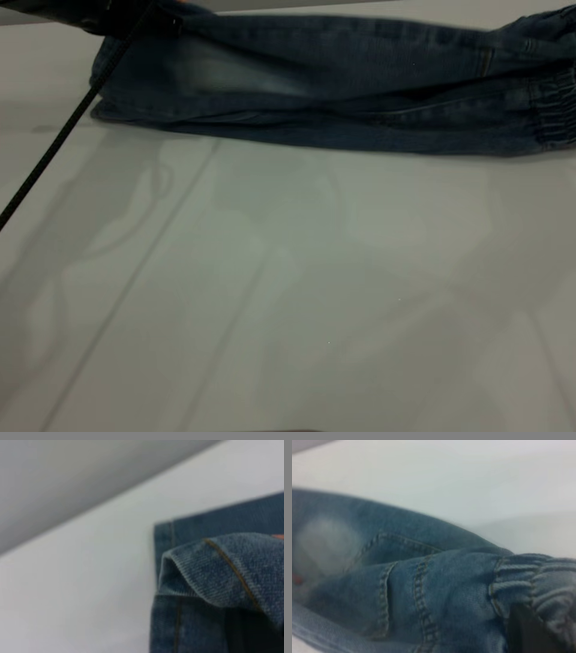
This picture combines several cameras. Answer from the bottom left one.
The depth at pixel (x=254, y=644) is 0.085m.
